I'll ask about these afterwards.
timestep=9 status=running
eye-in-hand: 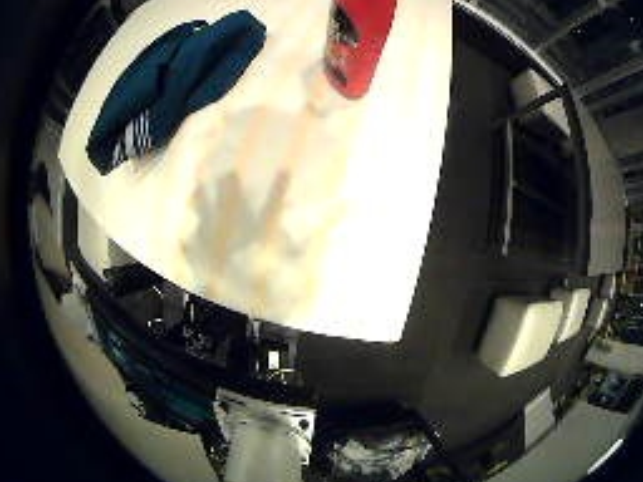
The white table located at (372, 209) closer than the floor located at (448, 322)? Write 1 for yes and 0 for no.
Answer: 1
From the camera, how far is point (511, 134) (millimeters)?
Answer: Maybe 659 millimetres.
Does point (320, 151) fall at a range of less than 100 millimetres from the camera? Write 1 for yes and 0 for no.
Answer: 0
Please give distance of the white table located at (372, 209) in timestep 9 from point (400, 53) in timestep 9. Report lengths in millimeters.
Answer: Close to 297 millimetres.
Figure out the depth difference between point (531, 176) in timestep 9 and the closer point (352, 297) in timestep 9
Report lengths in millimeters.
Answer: Point (531, 176) in timestep 9 sits 536 millimetres further back.
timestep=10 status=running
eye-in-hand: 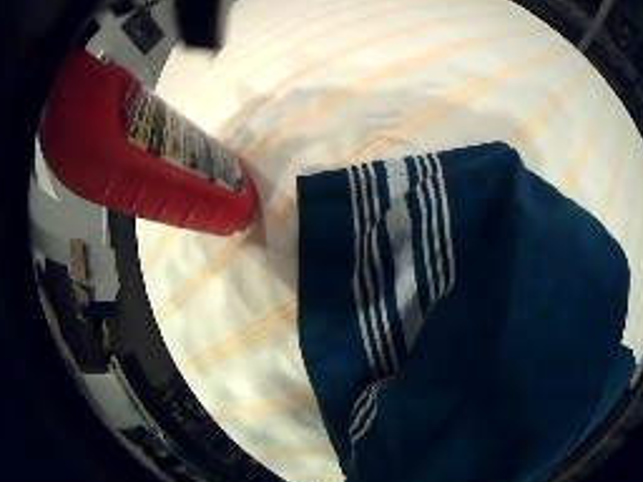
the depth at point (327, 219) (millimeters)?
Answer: Approximately 126 millimetres.
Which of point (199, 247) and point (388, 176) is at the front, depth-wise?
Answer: Going with point (388, 176).
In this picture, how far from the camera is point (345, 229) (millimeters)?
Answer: Close to 122 millimetres.
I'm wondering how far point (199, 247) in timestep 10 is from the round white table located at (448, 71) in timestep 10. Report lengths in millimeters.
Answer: Around 299 millimetres, point to point.
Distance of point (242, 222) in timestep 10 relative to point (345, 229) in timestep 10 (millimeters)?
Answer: The distance is about 77 millimetres.
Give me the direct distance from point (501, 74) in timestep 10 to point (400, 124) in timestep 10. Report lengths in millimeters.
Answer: Best guess: 158 millimetres.
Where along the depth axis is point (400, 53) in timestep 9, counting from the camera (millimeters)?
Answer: Roughly 213 millimetres.
